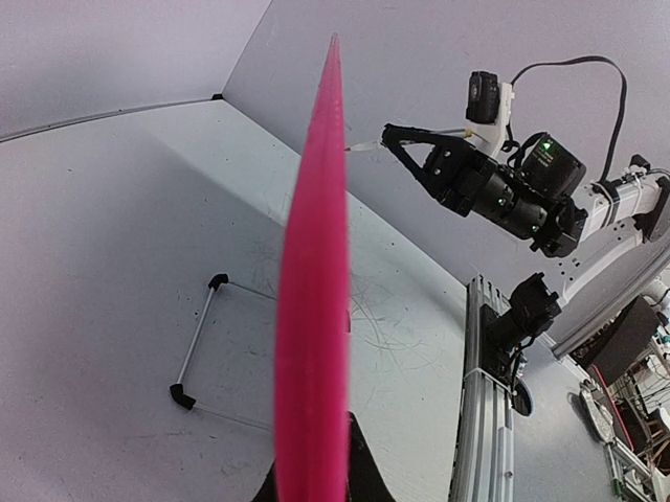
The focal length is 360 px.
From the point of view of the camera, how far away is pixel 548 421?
530mm

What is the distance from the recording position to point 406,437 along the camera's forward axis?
36.3cm

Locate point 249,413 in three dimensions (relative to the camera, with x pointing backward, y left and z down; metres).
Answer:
(-0.295, 0.069, 0.154)

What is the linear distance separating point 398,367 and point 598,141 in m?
0.600

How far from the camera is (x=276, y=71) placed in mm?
738

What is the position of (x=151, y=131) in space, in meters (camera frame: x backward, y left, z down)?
(-0.524, 0.290, -0.189)

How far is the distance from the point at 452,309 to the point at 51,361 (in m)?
0.625

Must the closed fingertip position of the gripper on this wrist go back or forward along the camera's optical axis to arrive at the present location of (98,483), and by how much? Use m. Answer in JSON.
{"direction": "forward", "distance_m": 0.086}

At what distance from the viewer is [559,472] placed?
0.438 meters

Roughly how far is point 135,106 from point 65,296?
0.453 meters

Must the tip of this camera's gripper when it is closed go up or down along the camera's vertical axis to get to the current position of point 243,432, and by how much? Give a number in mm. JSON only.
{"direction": "down", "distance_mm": 113}

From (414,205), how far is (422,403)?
0.448 meters

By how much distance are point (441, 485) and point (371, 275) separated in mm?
333

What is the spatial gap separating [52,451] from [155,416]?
9.2 cm

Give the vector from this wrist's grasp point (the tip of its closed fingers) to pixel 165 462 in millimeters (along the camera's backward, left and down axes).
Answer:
(-128, 124, 117)

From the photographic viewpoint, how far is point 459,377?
496mm

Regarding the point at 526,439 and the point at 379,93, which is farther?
the point at 379,93

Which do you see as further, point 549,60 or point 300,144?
point 300,144

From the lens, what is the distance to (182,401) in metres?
0.267

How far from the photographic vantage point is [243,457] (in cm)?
26.0

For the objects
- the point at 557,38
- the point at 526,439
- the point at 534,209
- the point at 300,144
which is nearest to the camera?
the point at 534,209

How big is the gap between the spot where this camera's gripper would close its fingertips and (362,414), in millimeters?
300

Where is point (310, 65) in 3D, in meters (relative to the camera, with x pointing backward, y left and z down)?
(-0.707, 0.034, -0.389)

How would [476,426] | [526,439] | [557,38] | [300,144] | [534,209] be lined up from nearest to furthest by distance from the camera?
[534,209]
[476,426]
[526,439]
[557,38]
[300,144]

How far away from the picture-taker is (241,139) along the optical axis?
669mm

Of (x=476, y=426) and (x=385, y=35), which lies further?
(x=385, y=35)

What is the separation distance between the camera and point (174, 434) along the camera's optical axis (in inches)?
9.58
